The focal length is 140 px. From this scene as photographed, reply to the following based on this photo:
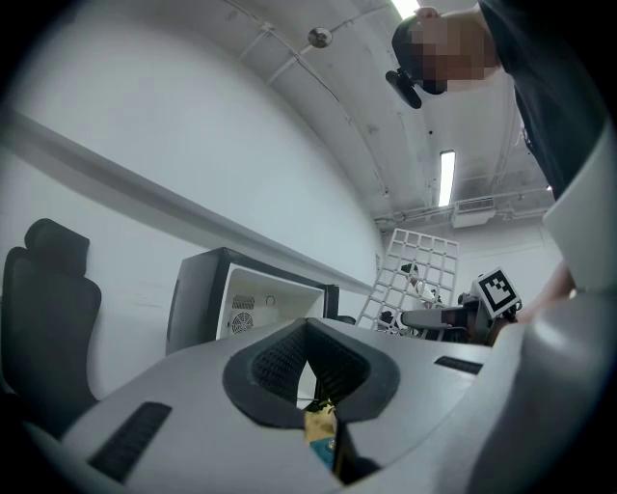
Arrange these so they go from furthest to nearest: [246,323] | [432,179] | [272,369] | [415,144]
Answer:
[432,179] > [415,144] > [246,323] > [272,369]

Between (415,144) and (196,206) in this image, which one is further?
(415,144)

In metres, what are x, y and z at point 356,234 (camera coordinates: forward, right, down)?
(2.086, 0.729, -0.173)

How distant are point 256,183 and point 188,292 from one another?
0.81 metres

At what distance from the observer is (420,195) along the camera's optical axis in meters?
2.45

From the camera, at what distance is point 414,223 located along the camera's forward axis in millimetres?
3110

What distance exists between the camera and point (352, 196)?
2.22 meters

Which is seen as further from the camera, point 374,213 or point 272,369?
point 374,213

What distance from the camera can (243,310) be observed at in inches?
18.00

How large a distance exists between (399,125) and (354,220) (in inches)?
60.44

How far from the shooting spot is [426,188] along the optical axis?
2.27 meters

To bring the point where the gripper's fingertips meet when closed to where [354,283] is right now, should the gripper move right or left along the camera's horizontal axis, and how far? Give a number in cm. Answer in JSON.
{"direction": "right", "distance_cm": 69.9}

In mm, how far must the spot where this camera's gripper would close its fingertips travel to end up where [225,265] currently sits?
190

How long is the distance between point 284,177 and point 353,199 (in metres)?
1.47

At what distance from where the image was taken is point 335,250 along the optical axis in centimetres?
153.2

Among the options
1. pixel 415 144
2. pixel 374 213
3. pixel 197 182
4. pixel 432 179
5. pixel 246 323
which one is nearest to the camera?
pixel 246 323

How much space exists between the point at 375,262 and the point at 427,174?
6.358 feet

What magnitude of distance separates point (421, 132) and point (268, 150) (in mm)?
2182

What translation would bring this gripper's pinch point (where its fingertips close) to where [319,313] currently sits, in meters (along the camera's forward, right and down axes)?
(0.387, 0.038, 0.187)

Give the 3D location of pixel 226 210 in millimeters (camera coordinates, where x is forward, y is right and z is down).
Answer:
(710, -433, -192)

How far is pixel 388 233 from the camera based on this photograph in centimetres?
351.5

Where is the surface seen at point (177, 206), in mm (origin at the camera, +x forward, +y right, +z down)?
(608, -683, -210)

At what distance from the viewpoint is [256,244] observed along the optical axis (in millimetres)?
971

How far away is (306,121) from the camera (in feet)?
4.93

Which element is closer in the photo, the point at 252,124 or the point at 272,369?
the point at 272,369

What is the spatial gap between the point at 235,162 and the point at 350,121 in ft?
4.71

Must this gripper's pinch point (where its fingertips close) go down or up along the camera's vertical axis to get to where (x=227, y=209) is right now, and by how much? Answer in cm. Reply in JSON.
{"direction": "up", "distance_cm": 25.2}
